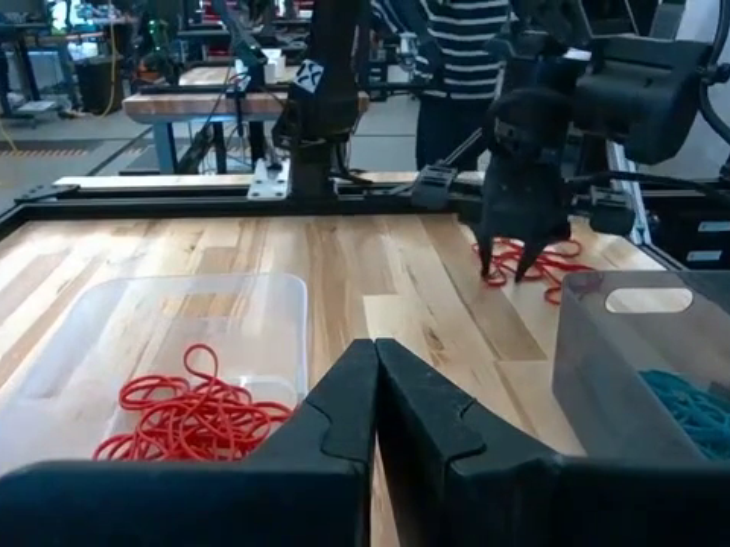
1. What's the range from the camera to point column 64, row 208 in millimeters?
602 mm
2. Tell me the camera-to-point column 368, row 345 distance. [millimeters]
101 mm
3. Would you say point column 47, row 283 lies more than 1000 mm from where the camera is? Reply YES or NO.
NO
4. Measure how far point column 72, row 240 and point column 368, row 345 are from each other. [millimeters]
561 mm
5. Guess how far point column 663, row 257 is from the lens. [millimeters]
546 mm
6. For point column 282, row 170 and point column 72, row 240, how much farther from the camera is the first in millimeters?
171 mm
